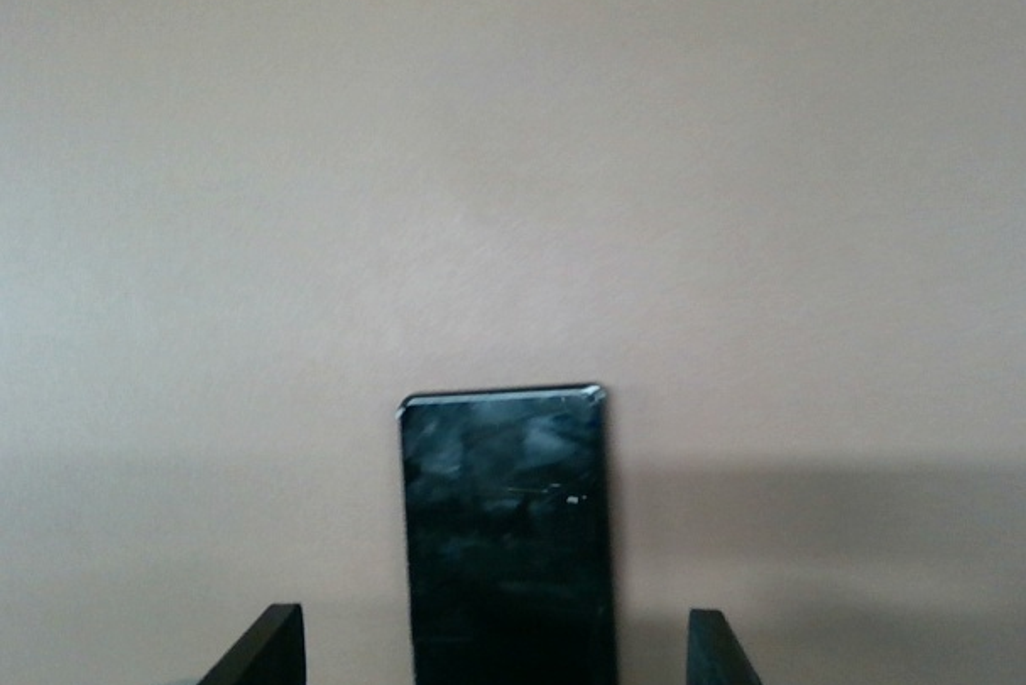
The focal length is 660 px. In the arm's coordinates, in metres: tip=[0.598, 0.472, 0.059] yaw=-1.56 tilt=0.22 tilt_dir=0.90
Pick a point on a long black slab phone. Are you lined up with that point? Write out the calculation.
Long black slab phone: at (507, 587)
Going straight down, the gripper lands at: (543, 564)
Gap right in the image ≈ -0.013 m
Gap up in the image ≈ -0.008 m
Image right, in the arm's axes = (cos(yaw), sin(yaw)) = (cos(-1.56), sin(-1.56)) = (0.011, -1.000)
Image up, in the arm's axes = (-sin(yaw), cos(yaw)) = (1.000, 0.011)
Move = gap right × image right + gap up × image up = -0.013 × (0.011, -1.000) + (-0.008) × (1.000, 0.011) = (-0.008, 0.013) m
New position = tip + move = (0.598, 0.472) + (-0.008, 0.013) = (0.590, 0.485) m
Distance to move = √((-0.008)² + 0.013²) = 0.015 m
Lined up (within 0.02 m)? 0.015 < 0.02, so yes
